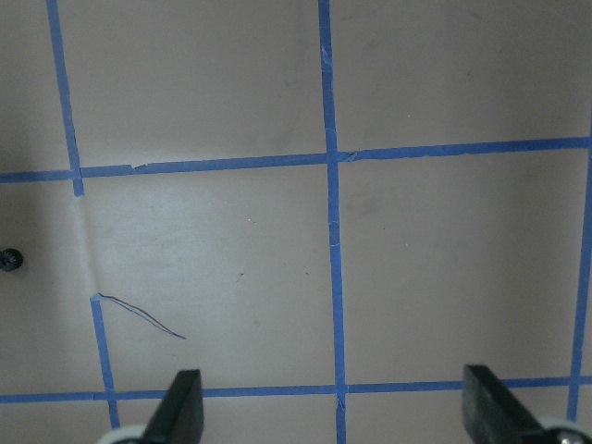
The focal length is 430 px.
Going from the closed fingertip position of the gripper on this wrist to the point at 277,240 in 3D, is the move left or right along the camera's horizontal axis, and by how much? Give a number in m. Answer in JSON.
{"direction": "left", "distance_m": 0.034}

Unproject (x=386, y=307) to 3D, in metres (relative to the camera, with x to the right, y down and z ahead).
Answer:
(0.085, 0.088, 0.428)

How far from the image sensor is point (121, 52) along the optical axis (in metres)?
0.39

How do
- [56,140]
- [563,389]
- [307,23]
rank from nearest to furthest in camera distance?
1. [307,23]
2. [56,140]
3. [563,389]

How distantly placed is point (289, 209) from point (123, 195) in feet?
0.53

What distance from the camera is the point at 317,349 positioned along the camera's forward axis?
1.444 feet

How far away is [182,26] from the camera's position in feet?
1.25

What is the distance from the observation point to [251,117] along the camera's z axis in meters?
0.40

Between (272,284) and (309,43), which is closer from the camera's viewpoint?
(309,43)

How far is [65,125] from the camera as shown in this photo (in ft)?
1.32

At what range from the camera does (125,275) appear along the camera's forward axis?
431 millimetres

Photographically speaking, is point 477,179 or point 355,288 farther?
point 355,288

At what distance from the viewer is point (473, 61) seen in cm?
37.8

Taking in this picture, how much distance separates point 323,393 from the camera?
17.75 inches

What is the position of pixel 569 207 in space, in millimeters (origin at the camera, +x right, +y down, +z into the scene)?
(252, -11, 401)

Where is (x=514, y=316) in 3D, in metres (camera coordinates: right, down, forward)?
(0.212, 0.097, 0.425)

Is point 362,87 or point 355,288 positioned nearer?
point 362,87

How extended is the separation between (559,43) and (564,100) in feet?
0.16

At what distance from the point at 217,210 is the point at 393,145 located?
6.98 inches

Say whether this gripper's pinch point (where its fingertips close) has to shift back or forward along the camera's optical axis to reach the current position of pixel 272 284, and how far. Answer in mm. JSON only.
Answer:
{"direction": "forward", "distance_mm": 268}

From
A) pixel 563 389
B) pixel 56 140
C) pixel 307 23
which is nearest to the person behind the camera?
pixel 307 23

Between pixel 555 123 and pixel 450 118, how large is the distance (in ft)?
0.31

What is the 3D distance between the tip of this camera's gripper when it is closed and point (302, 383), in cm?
31.0

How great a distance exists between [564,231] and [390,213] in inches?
6.54

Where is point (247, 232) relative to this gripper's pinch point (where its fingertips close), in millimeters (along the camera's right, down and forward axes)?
(-64, -47, 258)

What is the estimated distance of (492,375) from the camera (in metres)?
0.14

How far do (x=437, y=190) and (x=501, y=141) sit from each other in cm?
7.1
